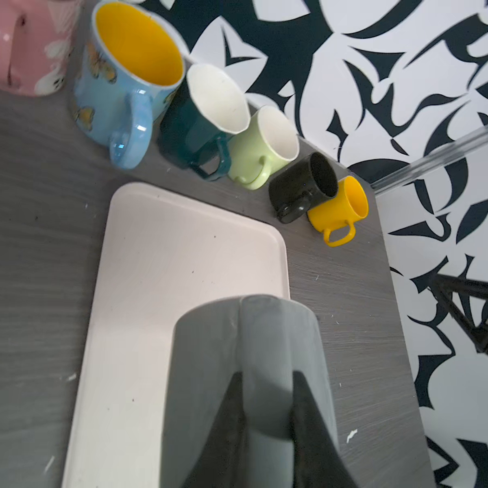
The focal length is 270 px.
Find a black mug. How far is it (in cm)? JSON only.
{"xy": [306, 185], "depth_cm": 44.2}
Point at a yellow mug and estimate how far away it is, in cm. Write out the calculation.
Position in the image: (346, 209)
Edges: (322, 232), (364, 192)
Apparent size = sqrt((364 - 322)^2 + (232 - 192)^2) = 58 px
Physical size: about 11.4 cm
Distance from the camera = focal length * physical size / apparent size = 270 * 11.4 / 58 = 53.1 cm
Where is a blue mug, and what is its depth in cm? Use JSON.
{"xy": [127, 51], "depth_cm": 28.7}
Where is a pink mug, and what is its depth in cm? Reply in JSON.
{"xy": [10, 31], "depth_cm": 19.1}
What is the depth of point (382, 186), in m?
0.87
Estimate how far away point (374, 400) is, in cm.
52.7
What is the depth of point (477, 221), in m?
0.68
